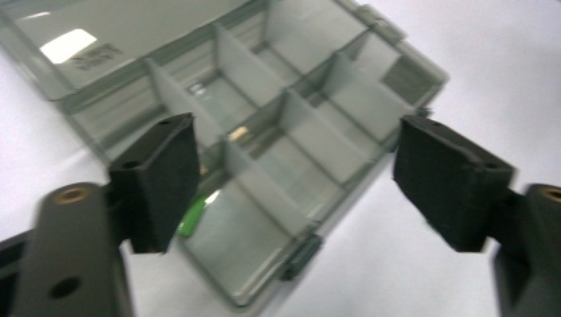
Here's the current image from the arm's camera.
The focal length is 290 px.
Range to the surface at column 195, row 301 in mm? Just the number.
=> 148
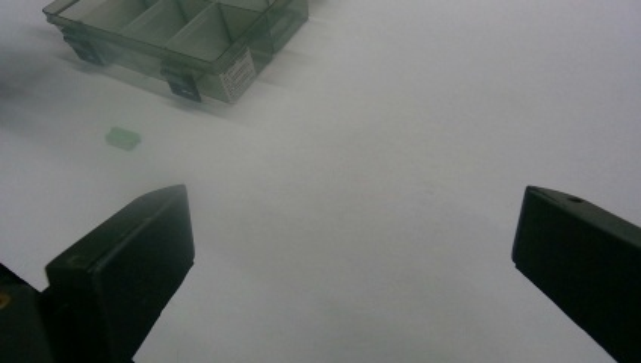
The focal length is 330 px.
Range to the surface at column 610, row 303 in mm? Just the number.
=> 65
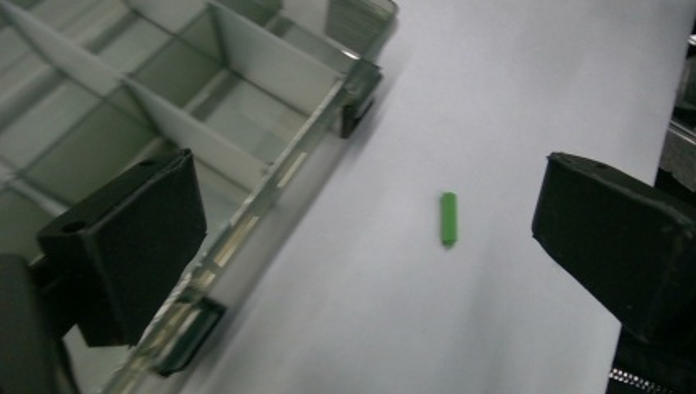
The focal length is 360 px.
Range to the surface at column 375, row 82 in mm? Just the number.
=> 157
